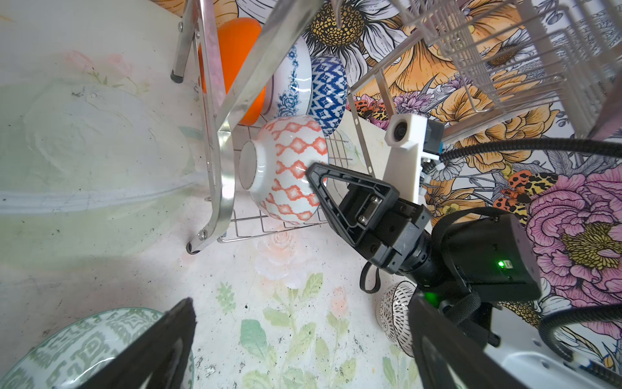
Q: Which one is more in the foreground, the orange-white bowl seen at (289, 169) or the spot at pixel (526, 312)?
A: orange-white bowl seen at (289, 169)
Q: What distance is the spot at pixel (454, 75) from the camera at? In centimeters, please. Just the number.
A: 53.5
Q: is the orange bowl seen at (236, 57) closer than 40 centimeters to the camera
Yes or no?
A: Yes
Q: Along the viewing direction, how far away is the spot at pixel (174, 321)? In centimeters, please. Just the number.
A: 7.9
